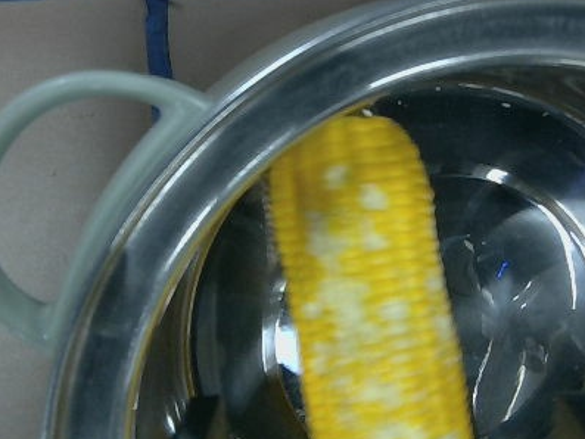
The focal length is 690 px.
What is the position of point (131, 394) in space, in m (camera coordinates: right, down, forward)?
(-0.038, 0.042, 0.173)

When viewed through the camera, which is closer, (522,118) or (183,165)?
(183,165)

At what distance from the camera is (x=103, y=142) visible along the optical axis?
280mm

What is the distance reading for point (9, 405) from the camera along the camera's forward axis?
304 mm

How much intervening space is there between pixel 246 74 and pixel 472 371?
178 mm

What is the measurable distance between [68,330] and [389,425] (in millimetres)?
98

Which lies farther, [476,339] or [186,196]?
[476,339]

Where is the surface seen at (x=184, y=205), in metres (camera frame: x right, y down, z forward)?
(-0.024, -0.003, 0.159)

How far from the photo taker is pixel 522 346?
10.90 inches

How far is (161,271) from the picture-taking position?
0.534ft

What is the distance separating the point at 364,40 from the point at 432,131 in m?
0.10

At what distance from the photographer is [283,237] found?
0.662 feet

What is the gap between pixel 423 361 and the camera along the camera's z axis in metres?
0.20

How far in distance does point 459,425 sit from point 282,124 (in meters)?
0.12

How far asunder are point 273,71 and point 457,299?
152 mm

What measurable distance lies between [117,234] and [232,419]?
0.12 metres

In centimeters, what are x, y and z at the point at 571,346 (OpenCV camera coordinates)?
(11.3, 5.2, 27.7)

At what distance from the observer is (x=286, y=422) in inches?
10.62

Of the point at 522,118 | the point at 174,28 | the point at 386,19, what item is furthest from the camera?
the point at 174,28

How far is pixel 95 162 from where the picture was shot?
0.28 meters

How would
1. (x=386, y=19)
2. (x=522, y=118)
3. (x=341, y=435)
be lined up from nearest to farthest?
(x=386, y=19) < (x=341, y=435) < (x=522, y=118)

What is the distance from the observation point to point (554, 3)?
15.4 centimetres

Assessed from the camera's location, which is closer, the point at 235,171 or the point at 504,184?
the point at 235,171
